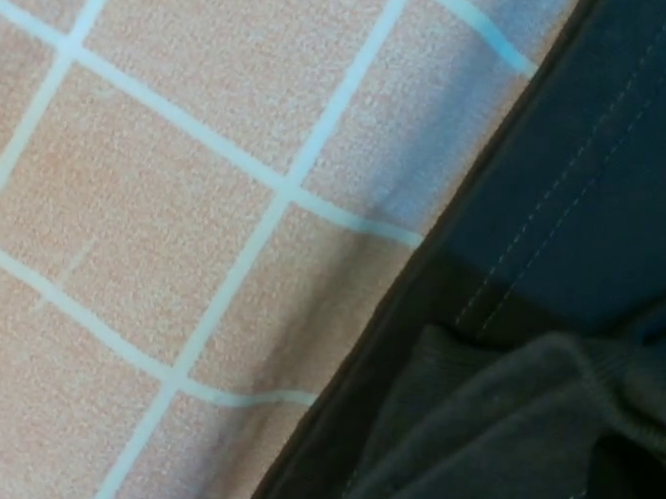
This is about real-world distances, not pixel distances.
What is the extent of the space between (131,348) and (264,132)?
4.8cm

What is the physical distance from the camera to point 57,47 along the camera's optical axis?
0.156 meters

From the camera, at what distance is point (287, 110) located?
0.162 m

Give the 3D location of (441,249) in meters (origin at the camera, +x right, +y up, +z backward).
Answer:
(0.021, 0.000, -0.170)

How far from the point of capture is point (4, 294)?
16.1cm

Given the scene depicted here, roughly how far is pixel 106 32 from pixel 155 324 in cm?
5.4

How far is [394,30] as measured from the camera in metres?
0.161

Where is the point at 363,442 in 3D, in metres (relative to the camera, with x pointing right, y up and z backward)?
(0.006, -0.038, -0.173)

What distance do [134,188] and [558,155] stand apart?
0.078m

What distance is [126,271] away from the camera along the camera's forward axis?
16.3cm

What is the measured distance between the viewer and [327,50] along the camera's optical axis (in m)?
0.160

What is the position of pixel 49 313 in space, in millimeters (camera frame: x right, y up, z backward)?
(-52, -12, -163)

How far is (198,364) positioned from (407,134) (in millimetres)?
60

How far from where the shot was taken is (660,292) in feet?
0.564

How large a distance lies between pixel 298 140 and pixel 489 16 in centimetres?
4.1

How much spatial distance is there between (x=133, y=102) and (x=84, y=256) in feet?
0.096

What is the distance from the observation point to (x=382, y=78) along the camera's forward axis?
0.164 metres

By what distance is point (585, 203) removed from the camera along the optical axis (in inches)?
6.66
